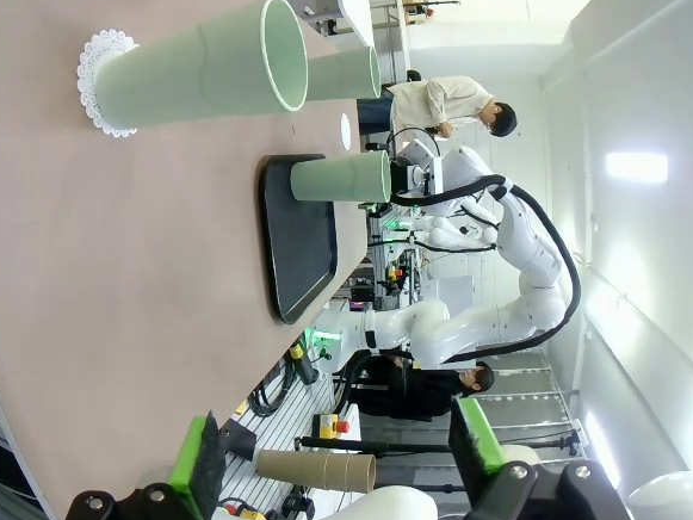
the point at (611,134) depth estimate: 120.2 in
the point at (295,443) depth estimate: 42.9 in
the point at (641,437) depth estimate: 99.8 in
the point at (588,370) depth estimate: 146.3 in
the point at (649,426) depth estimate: 96.4 in
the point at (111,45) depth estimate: 11.5 in
